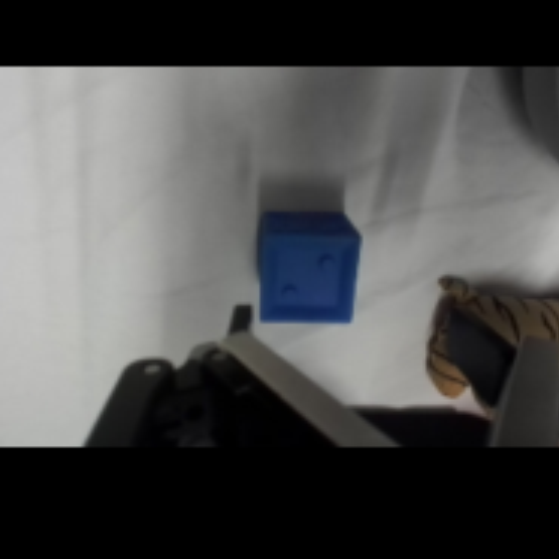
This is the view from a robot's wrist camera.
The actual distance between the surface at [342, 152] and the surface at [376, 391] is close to nineteen centimetres.
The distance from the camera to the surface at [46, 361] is twenty-eight centimetres.
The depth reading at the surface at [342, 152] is twenty-three centimetres.
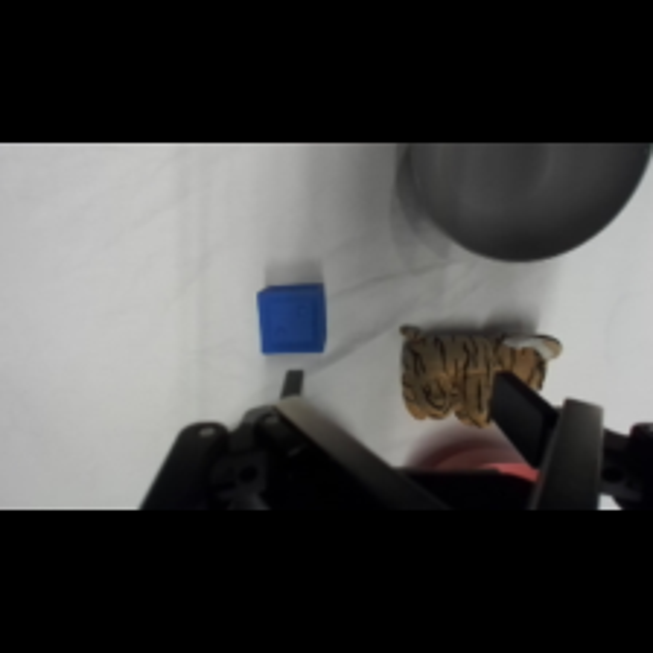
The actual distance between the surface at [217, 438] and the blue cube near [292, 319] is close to twenty-one centimetres.
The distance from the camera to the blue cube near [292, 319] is thirty-one centimetres.
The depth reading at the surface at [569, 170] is thirty-one centimetres.
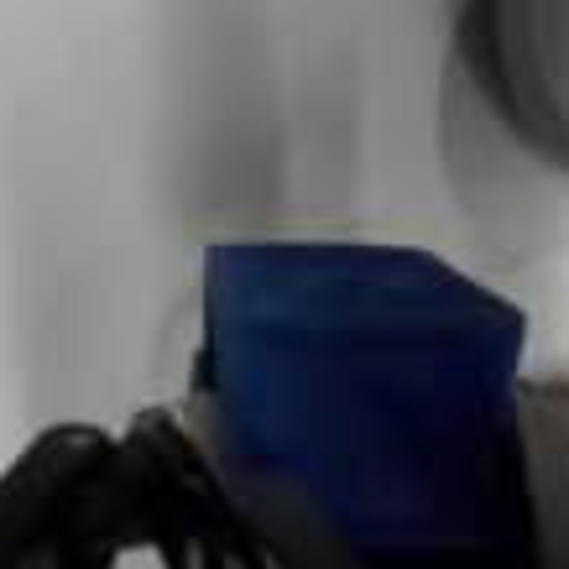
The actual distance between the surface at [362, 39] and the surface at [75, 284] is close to seventeen centimetres.
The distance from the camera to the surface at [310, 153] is twenty-nine centimetres.
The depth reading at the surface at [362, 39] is twenty-nine centimetres.
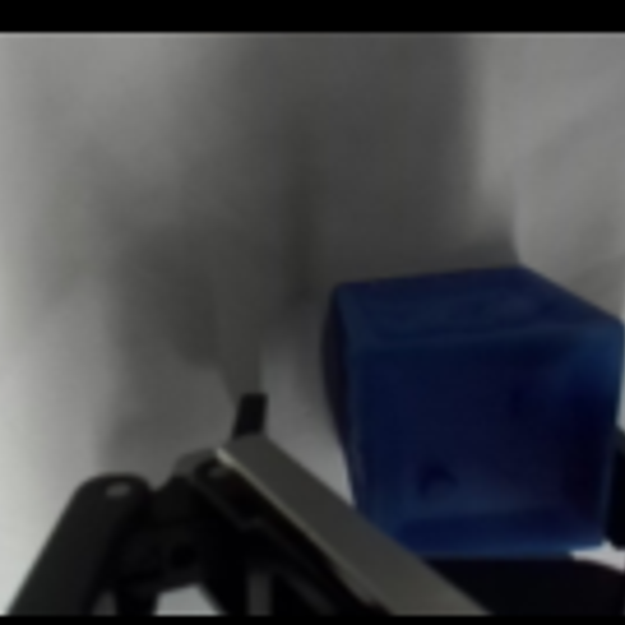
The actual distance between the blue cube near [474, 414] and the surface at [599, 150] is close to eight centimetres.
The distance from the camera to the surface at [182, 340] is sixteen centimetres.
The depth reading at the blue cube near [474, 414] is twelve centimetres.
